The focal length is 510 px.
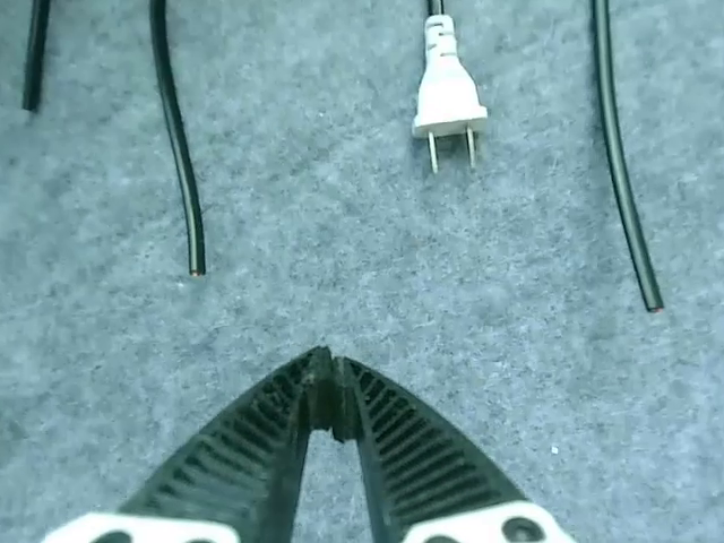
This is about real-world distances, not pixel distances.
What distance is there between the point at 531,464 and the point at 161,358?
135mm

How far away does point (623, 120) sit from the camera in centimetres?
17.8

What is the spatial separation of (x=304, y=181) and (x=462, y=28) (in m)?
0.078

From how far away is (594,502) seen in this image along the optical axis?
172mm

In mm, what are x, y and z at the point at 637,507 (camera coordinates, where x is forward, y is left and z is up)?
(171, -89, -79)

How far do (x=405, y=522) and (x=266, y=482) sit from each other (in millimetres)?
24

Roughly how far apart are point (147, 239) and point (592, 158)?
0.161m

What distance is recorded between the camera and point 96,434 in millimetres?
184

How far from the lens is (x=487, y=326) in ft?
0.583

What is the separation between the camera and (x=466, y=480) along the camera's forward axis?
0.087 meters

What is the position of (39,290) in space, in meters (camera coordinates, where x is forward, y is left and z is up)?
(0.188, 0.122, -0.007)

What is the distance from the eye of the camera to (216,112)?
187 millimetres

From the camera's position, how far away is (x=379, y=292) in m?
0.181

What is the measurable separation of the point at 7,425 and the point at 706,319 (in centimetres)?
25.0

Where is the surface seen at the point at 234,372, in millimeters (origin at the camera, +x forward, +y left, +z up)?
(182, 49, -36)

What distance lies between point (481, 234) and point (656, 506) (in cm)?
10.8

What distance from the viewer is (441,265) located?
0.589ft

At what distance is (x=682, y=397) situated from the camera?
17.2cm
